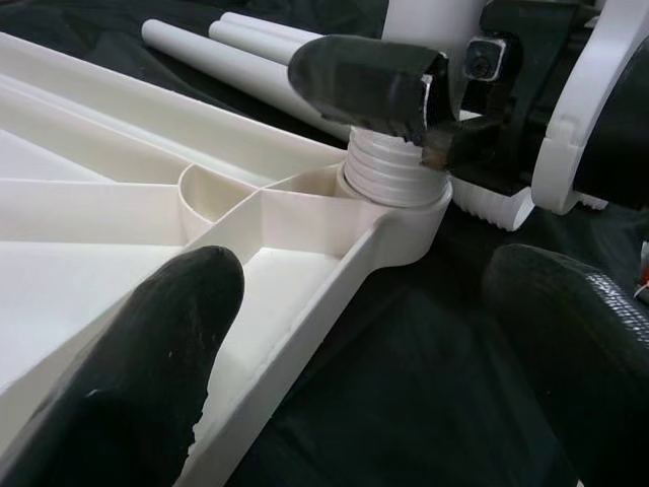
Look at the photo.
1. Quick one: depth of the spot at pixel (581, 148)?
around 10.4 centimetres
2. In this picture, how far from the camera is the spot at pixel (163, 356)?
around 6.4 centimetres
3. I need to know which is nearer the camera, the spot at pixel (114, 340) or the spot at pixel (331, 280).
the spot at pixel (114, 340)
4. Quick one: depth of the spot at pixel (345, 191)?
around 17.1 centimetres
